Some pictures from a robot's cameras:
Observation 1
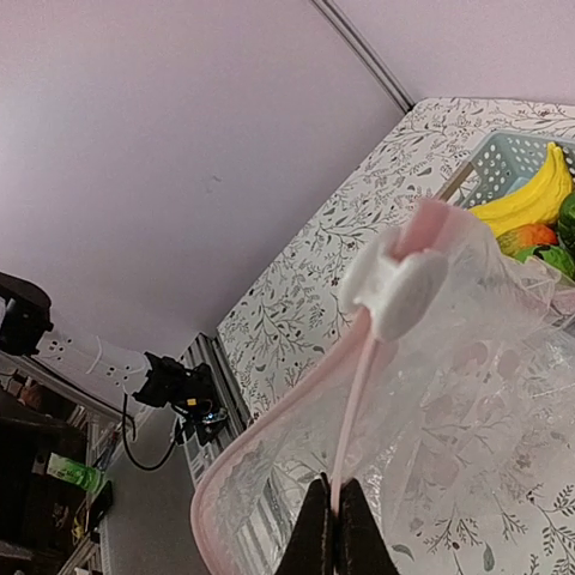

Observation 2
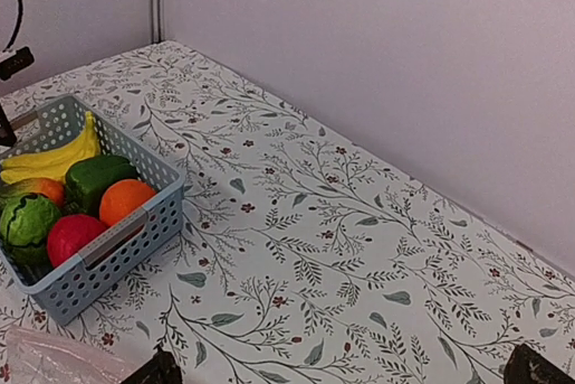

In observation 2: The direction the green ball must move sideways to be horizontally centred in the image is right.
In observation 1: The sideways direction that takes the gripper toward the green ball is right.
